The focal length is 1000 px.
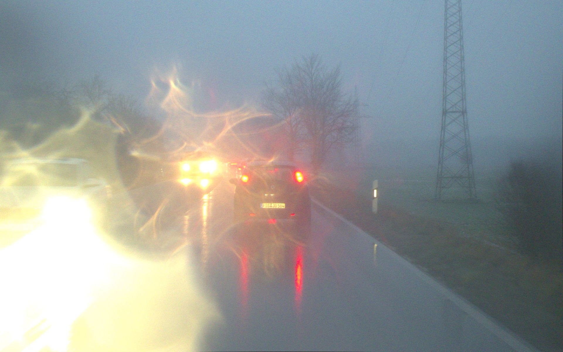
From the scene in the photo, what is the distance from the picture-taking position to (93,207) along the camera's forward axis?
1701 centimetres

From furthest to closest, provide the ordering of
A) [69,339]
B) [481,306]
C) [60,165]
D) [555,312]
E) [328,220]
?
1. [328,220]
2. [60,165]
3. [481,306]
4. [555,312]
5. [69,339]

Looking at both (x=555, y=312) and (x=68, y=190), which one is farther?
(x=68, y=190)

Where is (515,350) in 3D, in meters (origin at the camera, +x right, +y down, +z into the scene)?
(1.93, 1.44, 8.18)

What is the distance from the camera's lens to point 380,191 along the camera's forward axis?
81.3 ft

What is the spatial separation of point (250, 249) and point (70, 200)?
4.72 meters

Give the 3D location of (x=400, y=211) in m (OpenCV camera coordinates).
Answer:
(2.96, 0.94, 24.72)

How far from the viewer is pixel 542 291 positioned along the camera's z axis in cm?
1140

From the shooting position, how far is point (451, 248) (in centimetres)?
1603

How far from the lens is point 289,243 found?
2044 cm

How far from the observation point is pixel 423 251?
15979 millimetres

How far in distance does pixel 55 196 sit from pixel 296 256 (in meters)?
5.64

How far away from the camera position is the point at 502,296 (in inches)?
437

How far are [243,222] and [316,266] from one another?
5.68 feet

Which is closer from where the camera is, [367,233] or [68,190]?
[68,190]

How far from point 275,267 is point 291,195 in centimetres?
150

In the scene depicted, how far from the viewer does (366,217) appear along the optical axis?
2469 centimetres

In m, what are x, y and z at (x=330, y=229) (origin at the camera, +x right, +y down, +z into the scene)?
(1.04, 1.15, 20.43)

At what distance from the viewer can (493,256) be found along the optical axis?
16013mm

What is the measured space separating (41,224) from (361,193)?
10.2 meters

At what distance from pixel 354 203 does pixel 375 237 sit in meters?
0.97

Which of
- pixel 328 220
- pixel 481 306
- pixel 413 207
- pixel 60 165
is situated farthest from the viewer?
pixel 413 207
